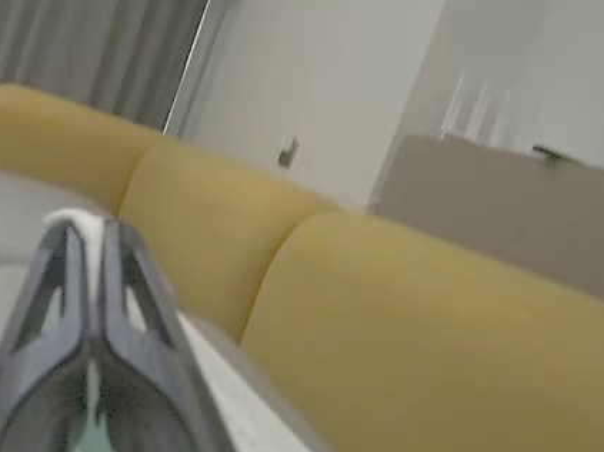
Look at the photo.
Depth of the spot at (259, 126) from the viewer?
2.53 m.
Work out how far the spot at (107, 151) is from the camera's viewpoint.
2.52 m.
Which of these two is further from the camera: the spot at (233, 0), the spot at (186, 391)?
The spot at (233, 0).
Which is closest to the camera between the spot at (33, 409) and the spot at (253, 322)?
The spot at (33, 409).
